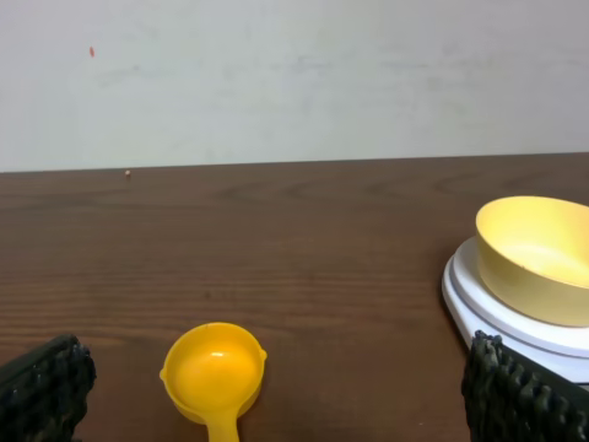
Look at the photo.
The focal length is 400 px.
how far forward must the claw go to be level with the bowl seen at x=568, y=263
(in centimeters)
20.5 centimeters along the approach axis.
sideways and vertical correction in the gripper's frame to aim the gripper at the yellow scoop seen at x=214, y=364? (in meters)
It's 0.047 meters to the left and 0.143 meters down in the gripper's frame.
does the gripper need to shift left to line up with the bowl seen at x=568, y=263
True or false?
false
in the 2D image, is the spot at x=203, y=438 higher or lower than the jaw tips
In the 2D image, the spot at x=203, y=438 appears lower than the jaw tips.
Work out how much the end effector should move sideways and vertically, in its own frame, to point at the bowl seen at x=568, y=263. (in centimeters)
To center the bowl seen at x=568, y=263 on the tool axis, the gripper moves 23.5 centimeters to the right and 10.0 centimeters down.
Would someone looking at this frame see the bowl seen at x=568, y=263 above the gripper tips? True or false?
True.
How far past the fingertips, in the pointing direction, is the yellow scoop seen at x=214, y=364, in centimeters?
13.8 centimeters.
